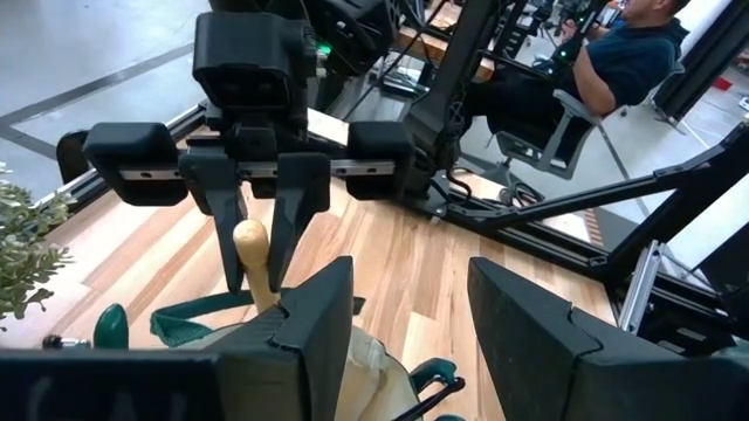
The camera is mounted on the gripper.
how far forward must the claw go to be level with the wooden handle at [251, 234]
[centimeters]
8.0
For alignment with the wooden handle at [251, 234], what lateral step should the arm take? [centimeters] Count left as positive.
+7.4
